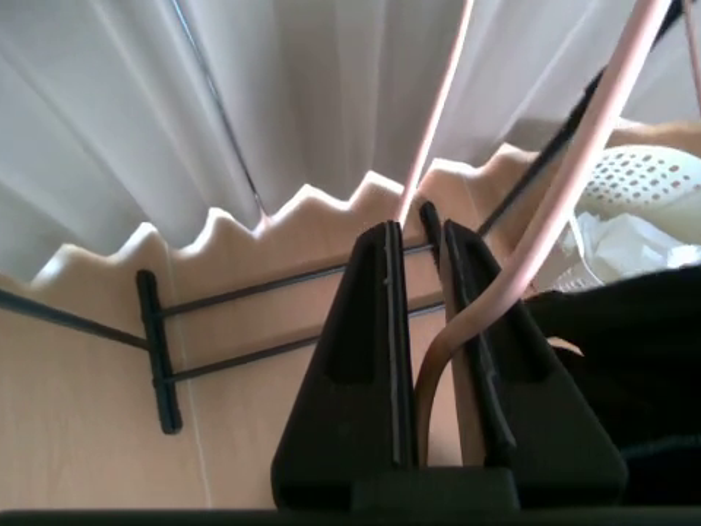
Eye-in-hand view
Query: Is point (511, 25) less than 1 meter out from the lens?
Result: Yes
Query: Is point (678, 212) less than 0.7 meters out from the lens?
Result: No
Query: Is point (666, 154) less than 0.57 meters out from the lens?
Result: No
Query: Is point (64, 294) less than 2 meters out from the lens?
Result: Yes
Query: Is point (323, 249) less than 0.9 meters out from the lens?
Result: No
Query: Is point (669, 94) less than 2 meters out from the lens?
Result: Yes
